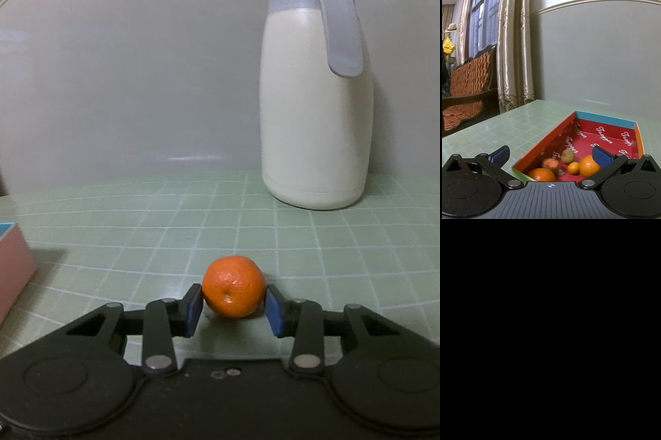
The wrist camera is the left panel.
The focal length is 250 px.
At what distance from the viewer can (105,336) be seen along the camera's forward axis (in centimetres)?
6.6

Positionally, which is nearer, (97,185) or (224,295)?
(224,295)

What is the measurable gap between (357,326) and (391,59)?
365mm

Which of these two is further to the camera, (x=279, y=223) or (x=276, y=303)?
(x=279, y=223)

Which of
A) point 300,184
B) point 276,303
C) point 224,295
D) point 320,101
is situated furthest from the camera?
point 300,184

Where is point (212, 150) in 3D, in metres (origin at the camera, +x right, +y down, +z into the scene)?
(-0.012, -0.104, 0.369)

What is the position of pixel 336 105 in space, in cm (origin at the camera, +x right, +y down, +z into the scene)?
(9.9, -10.1, 18.5)

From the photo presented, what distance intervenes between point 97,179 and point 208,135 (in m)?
0.235

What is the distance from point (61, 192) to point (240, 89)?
34.5 cm

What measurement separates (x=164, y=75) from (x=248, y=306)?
13.32 inches

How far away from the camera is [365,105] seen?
0.190m

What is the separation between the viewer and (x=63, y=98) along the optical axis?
1.181 feet

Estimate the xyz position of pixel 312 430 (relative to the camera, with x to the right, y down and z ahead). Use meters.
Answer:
(0.017, 0.039, 0.032)

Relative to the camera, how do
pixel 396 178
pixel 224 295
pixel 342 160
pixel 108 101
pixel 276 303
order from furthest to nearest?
pixel 108 101, pixel 396 178, pixel 342 160, pixel 224 295, pixel 276 303

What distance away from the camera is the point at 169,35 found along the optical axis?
0.286 metres

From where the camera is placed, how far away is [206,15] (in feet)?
0.862

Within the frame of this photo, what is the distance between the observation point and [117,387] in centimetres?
4.4

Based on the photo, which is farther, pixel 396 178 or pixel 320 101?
pixel 396 178

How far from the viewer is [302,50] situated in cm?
17.1

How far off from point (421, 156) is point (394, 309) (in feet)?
0.989

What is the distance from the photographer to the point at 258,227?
0.774 ft

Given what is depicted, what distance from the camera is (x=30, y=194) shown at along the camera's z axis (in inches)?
16.23

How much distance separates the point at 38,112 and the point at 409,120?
0.661m
